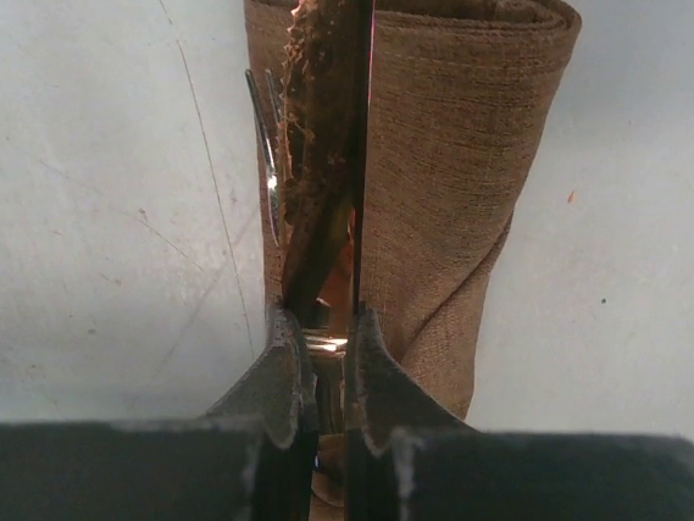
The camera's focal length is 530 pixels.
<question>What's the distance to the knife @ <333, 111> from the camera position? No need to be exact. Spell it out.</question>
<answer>Eleven centimetres.</answer>
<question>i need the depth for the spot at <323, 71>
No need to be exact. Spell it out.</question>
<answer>Eleven centimetres.</answer>
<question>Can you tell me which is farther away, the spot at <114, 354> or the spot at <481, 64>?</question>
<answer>The spot at <114, 354>.</answer>
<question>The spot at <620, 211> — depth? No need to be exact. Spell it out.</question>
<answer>Eighteen centimetres.</answer>
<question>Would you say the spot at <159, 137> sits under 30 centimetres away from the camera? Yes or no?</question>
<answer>Yes.</answer>
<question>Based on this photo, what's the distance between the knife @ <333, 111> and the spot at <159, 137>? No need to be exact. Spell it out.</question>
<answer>Ten centimetres.</answer>
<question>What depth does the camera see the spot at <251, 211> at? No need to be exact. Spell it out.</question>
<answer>Twenty centimetres.</answer>
